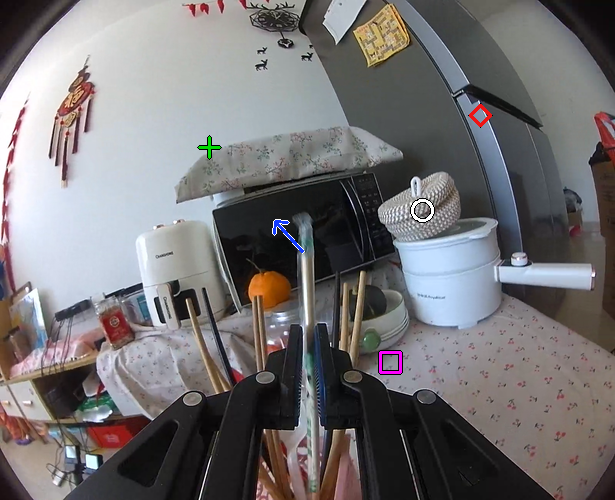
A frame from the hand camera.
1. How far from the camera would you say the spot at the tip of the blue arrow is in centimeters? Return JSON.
{"estimate_cm": 55.3}
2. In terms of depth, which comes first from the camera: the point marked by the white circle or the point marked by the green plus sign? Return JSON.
{"estimate": "point marked by the white circle"}
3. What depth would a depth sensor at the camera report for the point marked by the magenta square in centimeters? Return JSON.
{"estimate_cm": 37.1}
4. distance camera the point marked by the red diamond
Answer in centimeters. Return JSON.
{"estimate_cm": 36.3}
